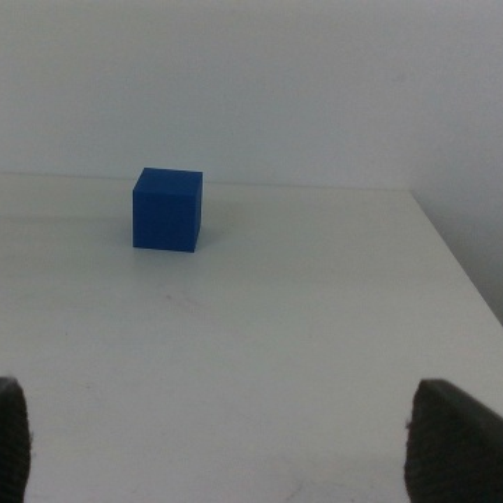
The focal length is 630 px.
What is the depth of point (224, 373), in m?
0.380
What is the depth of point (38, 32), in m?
0.579
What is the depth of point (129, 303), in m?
0.443
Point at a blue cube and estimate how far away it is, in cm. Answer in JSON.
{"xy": [168, 208], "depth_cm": 48.9}
